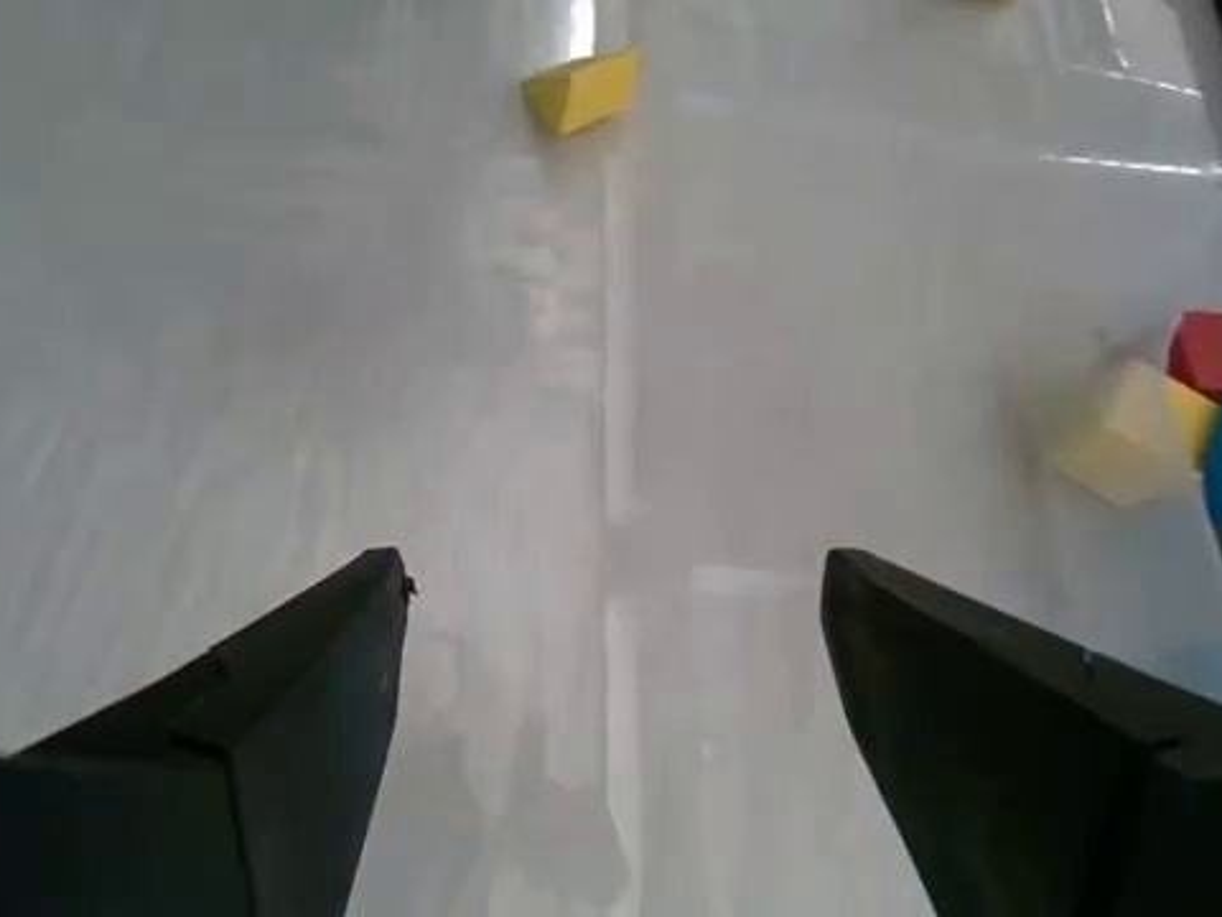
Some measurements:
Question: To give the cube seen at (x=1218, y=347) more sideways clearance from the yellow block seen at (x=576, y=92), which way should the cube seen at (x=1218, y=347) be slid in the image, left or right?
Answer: right

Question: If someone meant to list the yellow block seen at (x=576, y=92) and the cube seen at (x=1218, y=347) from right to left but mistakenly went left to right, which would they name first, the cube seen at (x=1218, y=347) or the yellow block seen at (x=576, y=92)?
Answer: the yellow block

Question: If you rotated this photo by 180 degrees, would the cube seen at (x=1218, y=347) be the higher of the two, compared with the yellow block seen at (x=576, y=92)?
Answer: yes

